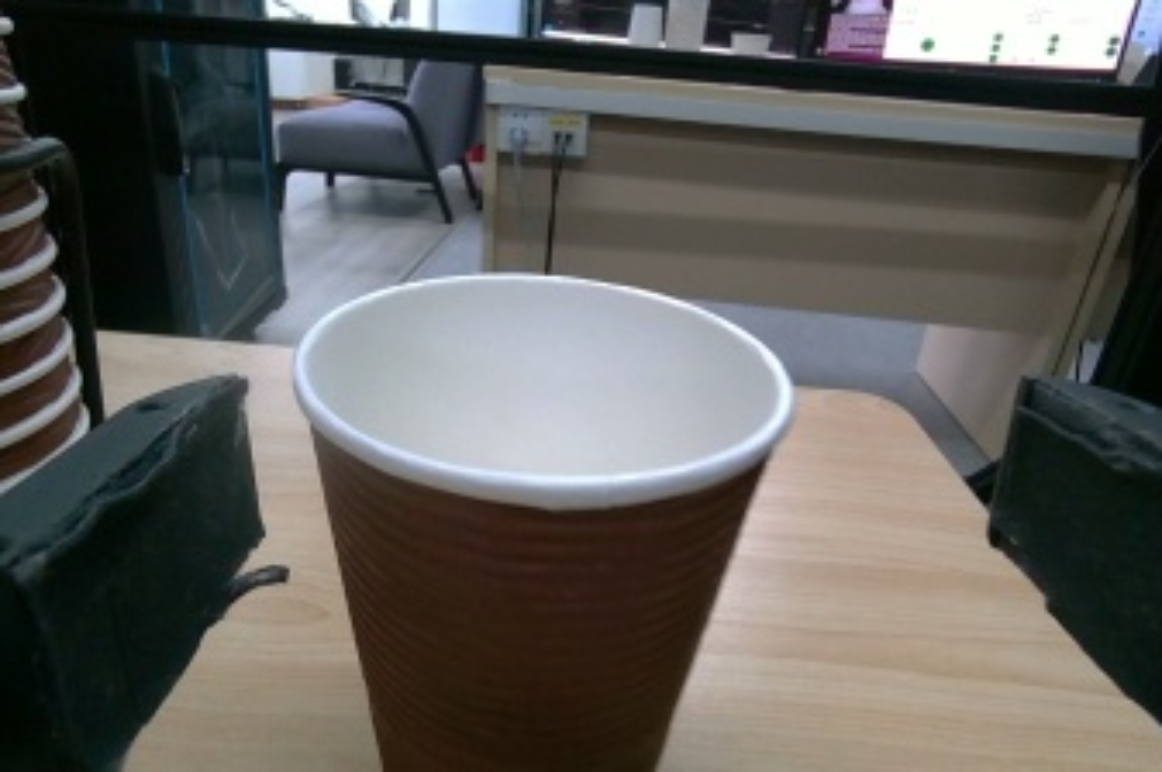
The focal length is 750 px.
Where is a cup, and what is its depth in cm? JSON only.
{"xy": [539, 529], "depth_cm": 10.1}
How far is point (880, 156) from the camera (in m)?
1.42
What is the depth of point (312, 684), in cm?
19.9
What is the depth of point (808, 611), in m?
0.24
